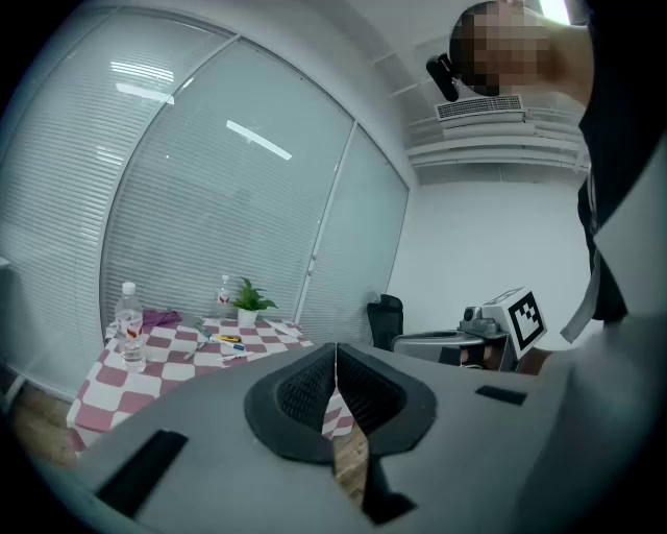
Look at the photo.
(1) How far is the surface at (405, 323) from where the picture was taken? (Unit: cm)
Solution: ~159.4 cm
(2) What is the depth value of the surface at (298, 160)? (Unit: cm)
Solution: ~85.4 cm
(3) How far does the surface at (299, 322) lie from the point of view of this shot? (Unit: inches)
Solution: ~41.3 in
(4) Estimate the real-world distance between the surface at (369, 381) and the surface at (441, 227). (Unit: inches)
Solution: ~79.2 in
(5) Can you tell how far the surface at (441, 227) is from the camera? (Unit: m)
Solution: ~1.588 m
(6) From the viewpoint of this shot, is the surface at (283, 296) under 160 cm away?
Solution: Yes
